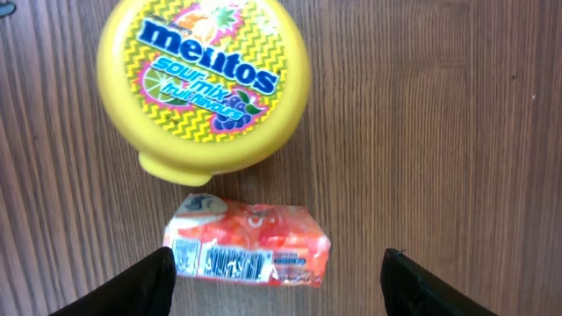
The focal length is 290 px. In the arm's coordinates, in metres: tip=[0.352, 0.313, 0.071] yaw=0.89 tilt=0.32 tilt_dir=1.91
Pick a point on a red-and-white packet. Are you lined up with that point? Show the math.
Red-and-white packet: at (258, 245)
Where the gripper would land: (256, 192)
Offset right in the picture ≈ -0.004 m
Offset up in the picture ≈ -0.008 m
Picture right, in the arm's axes = (cos(yaw), sin(yaw)) = (cos(0.89), sin(0.89)) = (0.629, 0.777)
Picture up, in the arm's axes = (-sin(yaw), cos(yaw)) = (-0.777, 0.629)
Move = offset right × picture right + offset up × picture up = -0.004 × (0.629, 0.777) + (-0.008) × (-0.777, 0.629) = (0.004, -0.008) m
New position = tip + move = (0.352, 0.313) + (0.004, -0.008) = (0.356, 0.305) m
Distance to move = √(0.004² + (-0.008)²) = 0.009 m
Lined up (within 0.02 m)? 0.009 < 0.02, so yes
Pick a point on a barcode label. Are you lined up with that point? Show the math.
Barcode label: at (231, 263)
Where the gripper would land: (256, 192)
Offset right in the picture ≈ -0.016 m
Offset up in the picture ≈ -0.014 m
Picture right, in the arm's axes = (cos(yaw), sin(yaw)) = (cos(0.89), sin(0.89)) = (0.629, 0.777)
Picture up, in the arm's axes = (-sin(yaw), cos(yaw)) = (-0.777, 0.629)
Move = offset right × picture right + offset up × picture up = -0.016 × (0.629, 0.777) + (-0.014) × (-0.777, 0.629) = (0.001, -0.021) m
New position = tip + move = (0.352, 0.313) + (0.001, -0.021) = (0.353, 0.292) m
Distance to move = √(0.001² + (-0.021)²) = 0.021 m
Lined up (within 0.02 m)? 0.021 ≥ 0.02, so no
